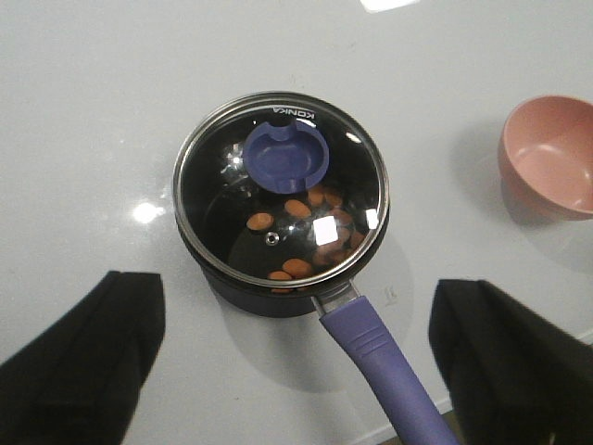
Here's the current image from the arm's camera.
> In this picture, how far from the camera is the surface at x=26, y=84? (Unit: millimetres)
506 millimetres
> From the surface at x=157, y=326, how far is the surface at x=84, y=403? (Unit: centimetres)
3.2 centimetres
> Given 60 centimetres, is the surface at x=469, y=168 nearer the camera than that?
yep
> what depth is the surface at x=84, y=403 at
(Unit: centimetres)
6.9 centimetres
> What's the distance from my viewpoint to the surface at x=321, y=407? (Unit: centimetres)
37.6 centimetres
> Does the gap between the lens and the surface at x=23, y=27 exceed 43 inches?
nope
